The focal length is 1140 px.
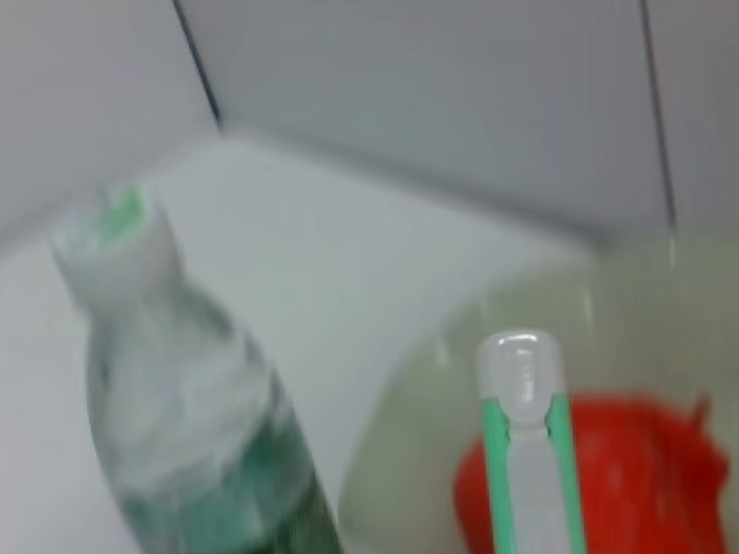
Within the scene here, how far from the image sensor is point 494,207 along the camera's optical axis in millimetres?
622

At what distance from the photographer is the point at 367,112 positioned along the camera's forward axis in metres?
0.668

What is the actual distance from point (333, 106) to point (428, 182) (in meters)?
0.082

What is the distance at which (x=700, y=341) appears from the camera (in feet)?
1.451

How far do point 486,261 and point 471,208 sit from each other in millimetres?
58

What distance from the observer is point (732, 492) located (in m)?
0.410

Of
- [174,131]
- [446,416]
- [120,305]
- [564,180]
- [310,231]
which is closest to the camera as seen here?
[120,305]

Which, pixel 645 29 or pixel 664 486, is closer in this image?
pixel 664 486

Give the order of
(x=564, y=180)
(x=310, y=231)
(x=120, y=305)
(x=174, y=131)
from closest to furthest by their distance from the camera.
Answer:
(x=120, y=305), (x=564, y=180), (x=310, y=231), (x=174, y=131)

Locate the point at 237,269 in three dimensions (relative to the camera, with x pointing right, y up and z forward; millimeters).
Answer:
(-76, 4, 655)

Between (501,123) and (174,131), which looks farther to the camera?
(174,131)

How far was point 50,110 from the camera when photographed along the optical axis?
0.752m

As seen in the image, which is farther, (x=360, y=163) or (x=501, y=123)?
(x=360, y=163)

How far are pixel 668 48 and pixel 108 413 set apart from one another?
10.96 inches

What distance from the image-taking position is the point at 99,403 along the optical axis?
319mm

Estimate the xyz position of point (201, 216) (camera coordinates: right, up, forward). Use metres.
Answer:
(-0.108, 0.039, 0.728)

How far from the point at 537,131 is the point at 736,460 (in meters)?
0.200

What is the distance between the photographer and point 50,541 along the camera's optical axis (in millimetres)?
488

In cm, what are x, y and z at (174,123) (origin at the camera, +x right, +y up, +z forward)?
(-13.8, 10.9, 80.8)

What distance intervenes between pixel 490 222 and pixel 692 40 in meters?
0.185

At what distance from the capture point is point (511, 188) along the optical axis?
601 millimetres

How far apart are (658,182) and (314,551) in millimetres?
256

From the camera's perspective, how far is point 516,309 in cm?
44.5
